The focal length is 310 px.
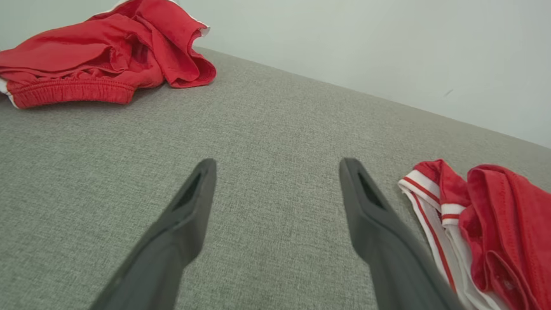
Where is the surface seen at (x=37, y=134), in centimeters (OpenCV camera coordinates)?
(-18.4, -1.5, 23.2)

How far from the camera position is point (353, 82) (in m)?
0.625

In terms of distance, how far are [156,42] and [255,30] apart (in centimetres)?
30.5

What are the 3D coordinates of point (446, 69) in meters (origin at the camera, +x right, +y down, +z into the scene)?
(0.330, -0.166, 0.590)

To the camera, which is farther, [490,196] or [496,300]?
[490,196]

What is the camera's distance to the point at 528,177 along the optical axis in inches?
13.44

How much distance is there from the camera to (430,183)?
0.249 metres

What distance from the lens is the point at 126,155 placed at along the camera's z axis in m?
0.231

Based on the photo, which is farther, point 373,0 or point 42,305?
point 373,0

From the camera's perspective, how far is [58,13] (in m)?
0.615

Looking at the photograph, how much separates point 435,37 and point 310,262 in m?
0.538

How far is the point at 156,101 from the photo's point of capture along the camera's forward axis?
0.966 feet

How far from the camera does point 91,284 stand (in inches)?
6.50

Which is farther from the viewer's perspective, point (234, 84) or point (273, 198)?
point (234, 84)

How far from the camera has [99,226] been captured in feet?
0.616

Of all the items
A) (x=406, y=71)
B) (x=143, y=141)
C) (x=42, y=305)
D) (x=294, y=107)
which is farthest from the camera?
(x=406, y=71)

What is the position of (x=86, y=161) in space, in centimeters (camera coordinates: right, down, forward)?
(-13.6, 0.5, 22.0)

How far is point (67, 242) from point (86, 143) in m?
0.086

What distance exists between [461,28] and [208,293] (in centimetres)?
61.2

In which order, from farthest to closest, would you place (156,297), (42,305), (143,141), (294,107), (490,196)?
1. (294,107)
2. (143,141)
3. (490,196)
4. (42,305)
5. (156,297)

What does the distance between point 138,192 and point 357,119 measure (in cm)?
24.4

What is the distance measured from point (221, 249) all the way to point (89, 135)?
14.3cm

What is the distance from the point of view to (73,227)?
184mm
